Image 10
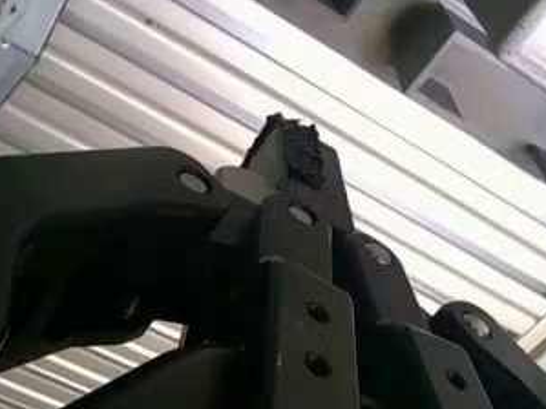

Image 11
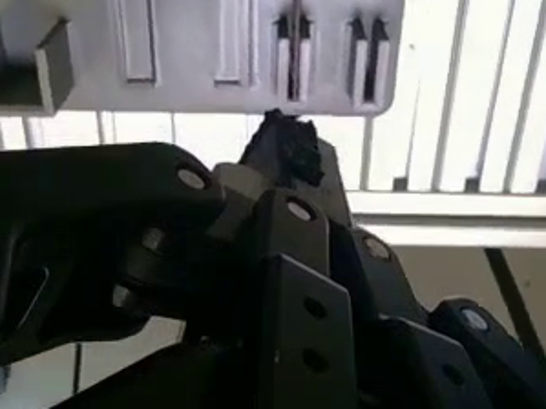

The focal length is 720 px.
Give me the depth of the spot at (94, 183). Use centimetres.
Its depth is about 9.7 cm.

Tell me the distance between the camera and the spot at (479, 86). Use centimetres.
Close to 36.6 cm.

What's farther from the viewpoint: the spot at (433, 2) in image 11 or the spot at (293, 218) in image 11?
The spot at (433, 2) in image 11 is deeper.

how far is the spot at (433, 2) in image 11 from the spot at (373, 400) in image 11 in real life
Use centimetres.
About 28.5 cm apart.

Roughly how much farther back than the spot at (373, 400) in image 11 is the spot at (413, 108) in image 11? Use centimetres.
Depth difference is 28.0 cm.

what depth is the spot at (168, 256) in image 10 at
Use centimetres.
Approximately 10.3 cm.

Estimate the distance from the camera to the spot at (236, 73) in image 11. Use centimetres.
Its depth is about 34.8 cm.

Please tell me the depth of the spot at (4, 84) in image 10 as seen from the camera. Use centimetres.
Looks like 32.4 cm.

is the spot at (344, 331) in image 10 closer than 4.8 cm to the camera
nope

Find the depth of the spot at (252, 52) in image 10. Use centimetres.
Roughly 36.6 cm from the viewpoint.

